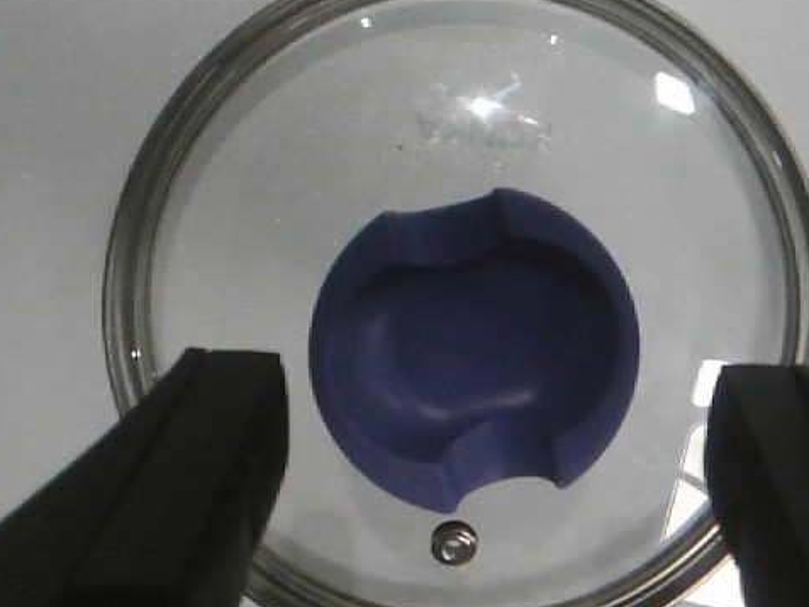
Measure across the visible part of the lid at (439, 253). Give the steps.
True size ~ 17.8 cm
Edge pixels: (268, 7), (679, 597)
Size in the image = sqrt((679 - 268)**2 + (597 - 7)**2) = 719 px
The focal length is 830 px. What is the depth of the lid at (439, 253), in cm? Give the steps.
Depth = focal length * true size / size in the image = 830 * 17.8 / 719 = 20.5 cm
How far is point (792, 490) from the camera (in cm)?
8.3
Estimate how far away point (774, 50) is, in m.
0.211
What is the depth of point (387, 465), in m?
0.152
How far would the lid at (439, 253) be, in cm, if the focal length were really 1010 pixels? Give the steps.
Depth = focal length * true size / size in the image = 1010 * 17.8 / 719 = 25.0 cm
